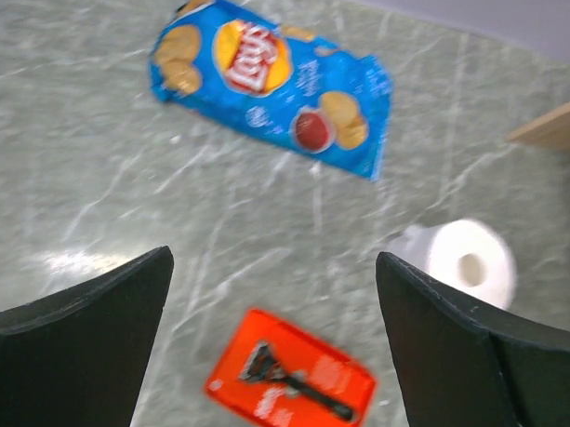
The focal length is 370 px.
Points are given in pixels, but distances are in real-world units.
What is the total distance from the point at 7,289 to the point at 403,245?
1.394ft

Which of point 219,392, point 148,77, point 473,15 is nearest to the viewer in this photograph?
point 219,392

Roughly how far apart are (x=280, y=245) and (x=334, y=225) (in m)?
0.076

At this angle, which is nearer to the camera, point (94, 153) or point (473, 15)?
point (94, 153)

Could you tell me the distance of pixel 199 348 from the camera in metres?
0.384

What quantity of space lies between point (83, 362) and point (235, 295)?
12.84 inches

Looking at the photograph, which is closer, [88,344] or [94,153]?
[88,344]

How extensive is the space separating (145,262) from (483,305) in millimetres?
103

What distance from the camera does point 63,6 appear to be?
428mm

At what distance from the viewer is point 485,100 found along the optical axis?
1.950 ft

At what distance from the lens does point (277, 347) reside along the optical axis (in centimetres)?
39.3

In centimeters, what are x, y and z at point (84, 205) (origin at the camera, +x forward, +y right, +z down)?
(38.4, -21.3, -0.9)

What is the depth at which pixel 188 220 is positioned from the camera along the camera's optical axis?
41.1cm

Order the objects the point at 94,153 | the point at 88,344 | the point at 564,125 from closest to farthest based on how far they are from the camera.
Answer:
the point at 88,344
the point at 94,153
the point at 564,125

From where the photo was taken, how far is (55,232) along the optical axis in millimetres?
371

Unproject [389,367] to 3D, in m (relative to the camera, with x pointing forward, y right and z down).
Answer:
(0.439, 0.127, 0.188)

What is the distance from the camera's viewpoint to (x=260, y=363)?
0.383 meters

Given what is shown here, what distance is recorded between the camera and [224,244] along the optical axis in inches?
16.42

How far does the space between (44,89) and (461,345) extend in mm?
473

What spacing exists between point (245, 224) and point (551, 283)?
0.476m

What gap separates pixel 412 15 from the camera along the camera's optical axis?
1.935 ft

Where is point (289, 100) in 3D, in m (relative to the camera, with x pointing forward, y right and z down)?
(0.447, 0.006, -0.138)

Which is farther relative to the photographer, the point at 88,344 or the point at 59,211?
the point at 59,211
